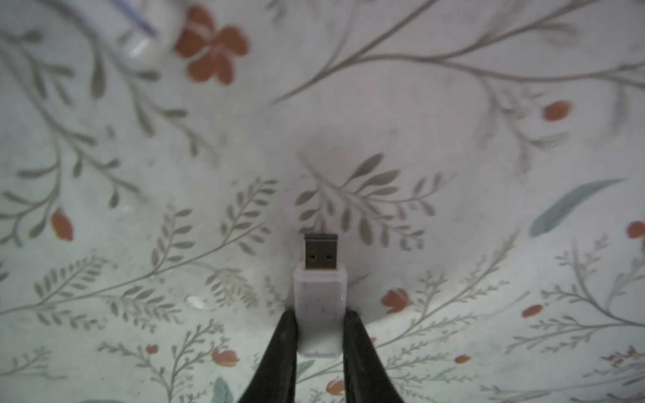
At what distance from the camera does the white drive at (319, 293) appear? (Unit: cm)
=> 8.4
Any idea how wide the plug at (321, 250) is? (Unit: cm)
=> 2.0
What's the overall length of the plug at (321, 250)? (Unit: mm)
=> 51
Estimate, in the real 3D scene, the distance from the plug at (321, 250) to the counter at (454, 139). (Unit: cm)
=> 5.6
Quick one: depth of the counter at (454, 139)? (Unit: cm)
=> 7.2
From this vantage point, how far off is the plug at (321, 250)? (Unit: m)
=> 0.083
